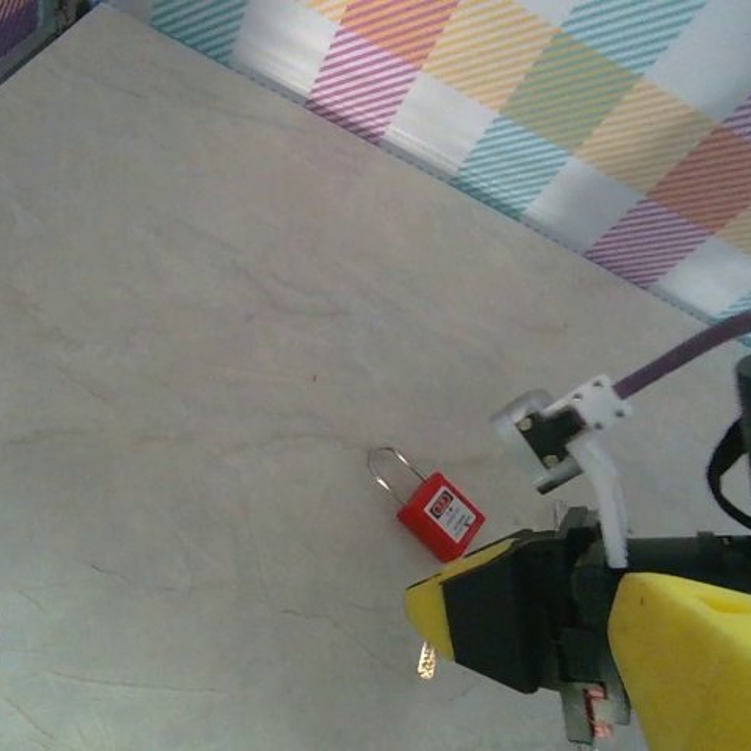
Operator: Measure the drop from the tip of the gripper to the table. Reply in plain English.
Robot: The tips are 10.0 inches up.
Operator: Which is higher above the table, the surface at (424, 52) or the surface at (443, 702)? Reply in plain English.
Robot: The surface at (424, 52) is higher.
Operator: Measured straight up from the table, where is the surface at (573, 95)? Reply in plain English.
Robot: Its height is 4.9 inches.
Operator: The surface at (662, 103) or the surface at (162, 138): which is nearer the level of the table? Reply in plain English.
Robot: The surface at (162, 138) is lower.
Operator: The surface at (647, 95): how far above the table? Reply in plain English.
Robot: It's 6.1 inches up.
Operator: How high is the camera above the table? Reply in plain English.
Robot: The camera is at 13.6 inches.
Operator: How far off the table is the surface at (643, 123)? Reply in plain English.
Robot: Its height is 5.3 inches.
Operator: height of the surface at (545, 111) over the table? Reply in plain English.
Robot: Its height is 4.0 inches.
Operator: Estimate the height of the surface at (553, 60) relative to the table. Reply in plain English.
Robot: It's 5.6 inches up.
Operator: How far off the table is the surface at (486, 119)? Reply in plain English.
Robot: Its height is 2.7 inches.
